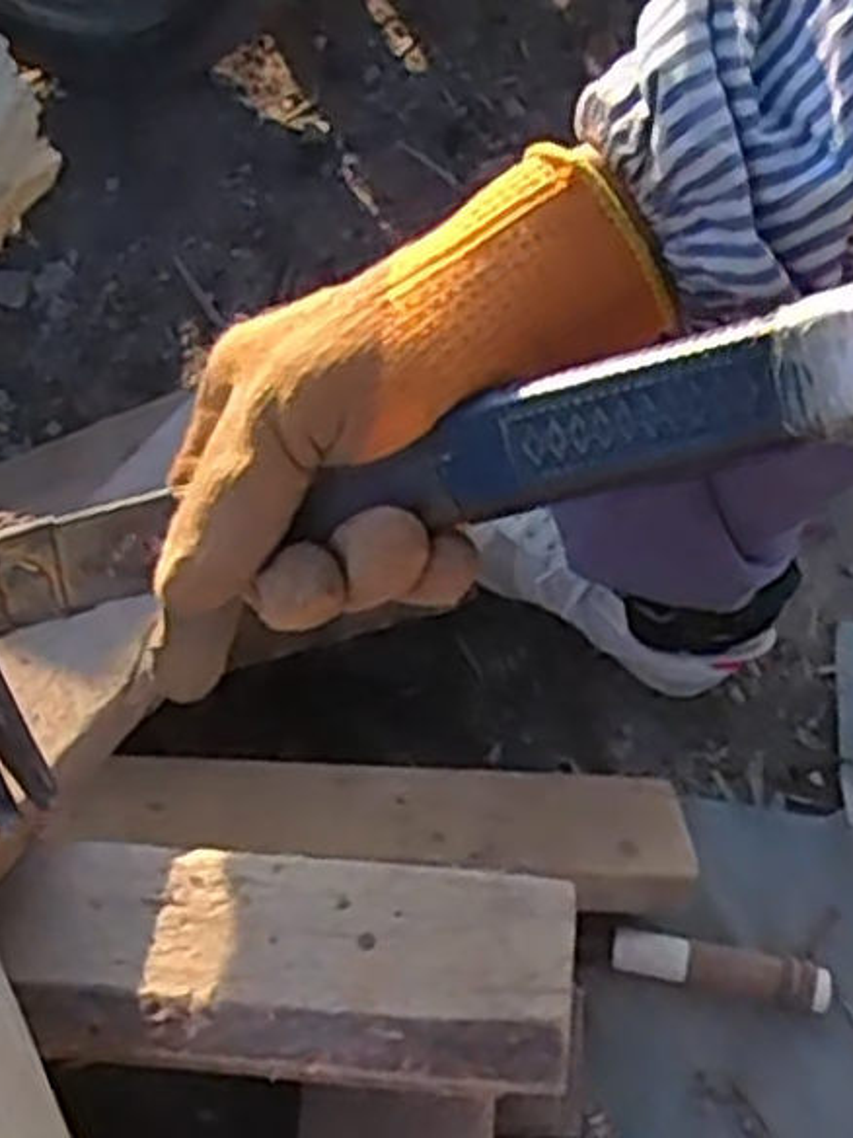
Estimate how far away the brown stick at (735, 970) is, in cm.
80.1
